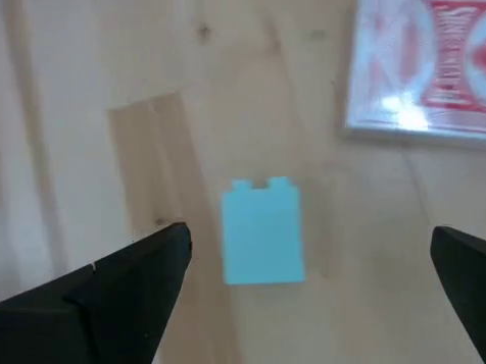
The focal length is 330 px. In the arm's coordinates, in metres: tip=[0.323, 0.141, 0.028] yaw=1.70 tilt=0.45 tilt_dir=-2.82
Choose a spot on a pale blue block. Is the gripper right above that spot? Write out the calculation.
Pale blue block: pixel (264, 232)
Where the gripper would land: (313, 231)
Error right in the image ≈ -0.020 m
Error up in the image ≈ 0.001 m
Image right, in the arm's axes = (cos(yaw), sin(yaw)) = (cos(1.70), sin(1.70)) = (-0.129, 0.992)
Image up, in the arm's axes = (-sin(yaw), cos(yaw)) = (-0.992, -0.129)
Move = error right × image right + error up × image up = -0.020 × (-0.129, 0.992) + 0.001 × (-0.992, -0.129) = (0.002, -0.020) m
New position = tip + move = (0.323, 0.141) + (0.002, -0.020) = (0.325, 0.121) m
Distance to move = √(0.002² + (-0.020)²) = 0.02010 m
Lined up (within 0.02 m)? 0.02010 ≥ 0.02, so no
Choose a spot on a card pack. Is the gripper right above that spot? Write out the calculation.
Card pack: pixel (475, 72)
Where the gripper would land: (313, 231)
Error right in the image ≈ 0.064 m
Error up in the image ≈ 0.062 m
Image right, in the arm's axes = (cos(yaw), sin(yaw)) = (cos(1.70), sin(1.70)) = (-0.129, 0.992)
Image up, in the arm's axes = (-sin(yaw), cos(yaw)) = (-0.992, -0.129)
Move = error right × image right + error up × image up = 0.064 × (-0.129, 0.992) + 0.062 × (-0.992, -0.129) = (-0.070, 0.055) m
New position = tip + move = (0.323, 0.141) + (-0.070, 0.055) = (0.253, 0.196) m
Distance to move = √((-0.070)² + 0.055²) = 0.089 m
Lined up (within 0.02 m)? 0.089 ≥ 0.02, so no
